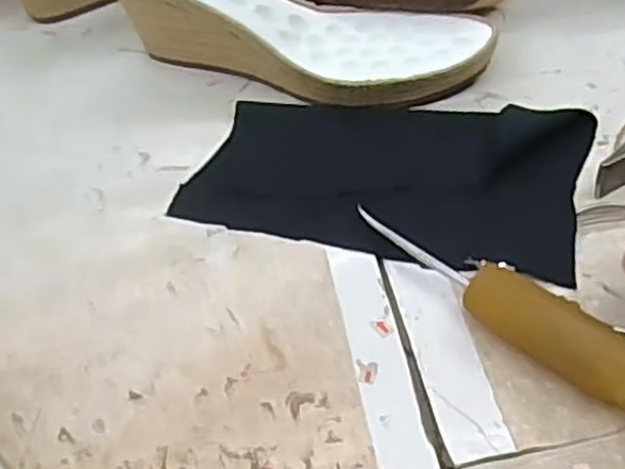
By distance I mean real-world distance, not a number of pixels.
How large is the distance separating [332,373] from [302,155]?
0.151m

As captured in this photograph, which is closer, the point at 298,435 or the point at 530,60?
the point at 298,435

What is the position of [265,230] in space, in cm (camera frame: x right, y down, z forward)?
(-2.5, -0.2, 41.2)

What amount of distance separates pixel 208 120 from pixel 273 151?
5.8 centimetres

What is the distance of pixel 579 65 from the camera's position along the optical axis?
0.495 m

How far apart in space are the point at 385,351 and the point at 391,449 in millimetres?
49

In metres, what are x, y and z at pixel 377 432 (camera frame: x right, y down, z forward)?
(0.028, 0.086, 0.330)

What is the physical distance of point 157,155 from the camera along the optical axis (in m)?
0.466

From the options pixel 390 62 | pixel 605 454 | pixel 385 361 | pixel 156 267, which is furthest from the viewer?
pixel 390 62

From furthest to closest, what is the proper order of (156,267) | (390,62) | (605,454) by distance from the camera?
(390,62), (156,267), (605,454)

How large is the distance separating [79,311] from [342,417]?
148 millimetres

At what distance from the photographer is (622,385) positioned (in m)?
0.307

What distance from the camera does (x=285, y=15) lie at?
0.505 meters

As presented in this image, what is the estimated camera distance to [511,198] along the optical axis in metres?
0.413

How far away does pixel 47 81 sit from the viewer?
0.531 meters

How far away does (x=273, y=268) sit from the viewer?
0.395 meters

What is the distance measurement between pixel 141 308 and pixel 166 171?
0.103 metres

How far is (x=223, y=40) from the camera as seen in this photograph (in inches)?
19.41

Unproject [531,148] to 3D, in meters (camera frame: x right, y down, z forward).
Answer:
(0.127, -0.050, 0.436)

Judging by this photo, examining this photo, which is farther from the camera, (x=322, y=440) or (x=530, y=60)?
(x=530, y=60)

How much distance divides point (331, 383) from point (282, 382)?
2.2 cm

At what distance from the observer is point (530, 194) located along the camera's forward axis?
41.3cm

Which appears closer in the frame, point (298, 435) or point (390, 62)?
point (298, 435)
